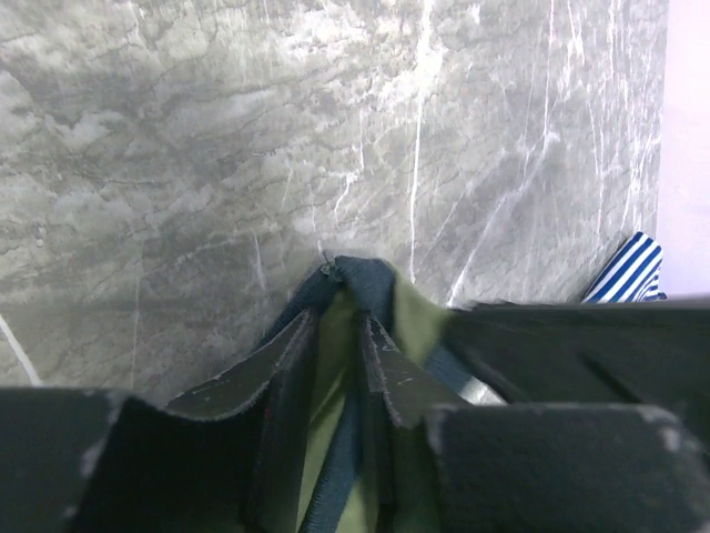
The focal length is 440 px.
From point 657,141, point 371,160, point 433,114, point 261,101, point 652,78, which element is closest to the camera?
point 261,101

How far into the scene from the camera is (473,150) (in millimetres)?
211

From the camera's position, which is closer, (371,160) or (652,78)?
(371,160)

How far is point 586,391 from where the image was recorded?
0.106 m

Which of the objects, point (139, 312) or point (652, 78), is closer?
point (139, 312)

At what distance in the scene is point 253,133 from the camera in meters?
0.132

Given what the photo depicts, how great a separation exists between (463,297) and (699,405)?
129 millimetres

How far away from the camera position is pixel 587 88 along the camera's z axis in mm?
293

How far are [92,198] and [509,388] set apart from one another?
0.381ft

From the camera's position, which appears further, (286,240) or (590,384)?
(286,240)

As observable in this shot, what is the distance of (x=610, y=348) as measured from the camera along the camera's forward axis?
103 millimetres

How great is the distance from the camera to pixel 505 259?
0.801 feet

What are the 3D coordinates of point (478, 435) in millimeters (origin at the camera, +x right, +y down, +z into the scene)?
(9, 12, 32)

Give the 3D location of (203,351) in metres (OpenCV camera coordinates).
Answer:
(-0.045, 0.025, 0.130)

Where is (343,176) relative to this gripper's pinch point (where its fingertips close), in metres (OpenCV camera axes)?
(0.002, -0.052, 0.009)

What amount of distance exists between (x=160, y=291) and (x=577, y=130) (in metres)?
0.284

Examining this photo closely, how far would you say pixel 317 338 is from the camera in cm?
14.0

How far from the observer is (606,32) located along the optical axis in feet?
0.998

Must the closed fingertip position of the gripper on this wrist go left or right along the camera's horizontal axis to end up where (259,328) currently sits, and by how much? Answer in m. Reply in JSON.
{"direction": "left", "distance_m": 0.025}

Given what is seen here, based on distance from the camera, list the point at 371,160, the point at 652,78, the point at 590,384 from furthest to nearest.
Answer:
the point at 652,78, the point at 371,160, the point at 590,384

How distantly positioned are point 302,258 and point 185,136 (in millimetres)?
54

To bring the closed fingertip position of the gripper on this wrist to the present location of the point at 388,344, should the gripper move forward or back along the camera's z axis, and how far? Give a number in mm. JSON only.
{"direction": "back", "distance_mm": 38}

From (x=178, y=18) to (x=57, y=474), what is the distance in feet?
0.391

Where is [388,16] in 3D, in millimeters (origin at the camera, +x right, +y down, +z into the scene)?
(13, -96, 164)

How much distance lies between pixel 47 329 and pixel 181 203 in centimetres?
4.5

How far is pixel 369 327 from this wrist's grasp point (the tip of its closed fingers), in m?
0.025

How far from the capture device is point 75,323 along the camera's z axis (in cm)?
10.6
